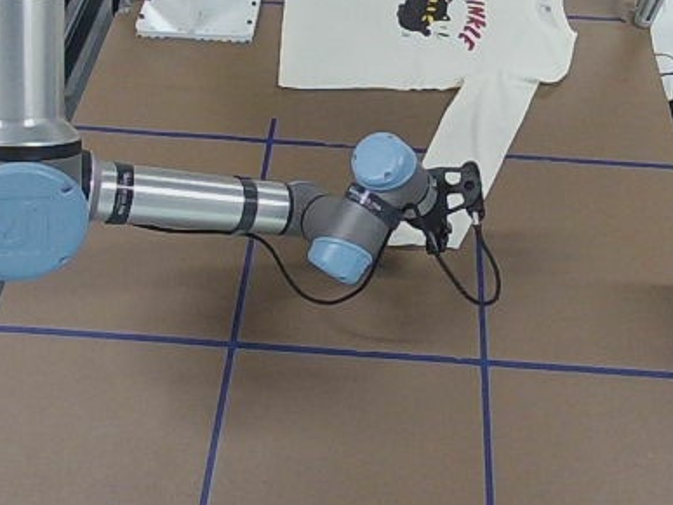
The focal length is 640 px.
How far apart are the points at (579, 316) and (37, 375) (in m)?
0.868
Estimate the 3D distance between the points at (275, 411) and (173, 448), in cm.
15.5
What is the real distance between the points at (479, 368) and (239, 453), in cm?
38.2
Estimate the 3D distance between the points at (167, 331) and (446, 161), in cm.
58.1
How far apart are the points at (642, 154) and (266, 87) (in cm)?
75.7
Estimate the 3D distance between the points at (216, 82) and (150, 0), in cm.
29.2
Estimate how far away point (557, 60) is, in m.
1.376
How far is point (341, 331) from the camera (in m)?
1.034
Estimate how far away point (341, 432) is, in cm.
94.8
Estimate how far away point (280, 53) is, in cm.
138.9
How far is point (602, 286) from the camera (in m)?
1.083
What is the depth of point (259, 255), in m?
1.118
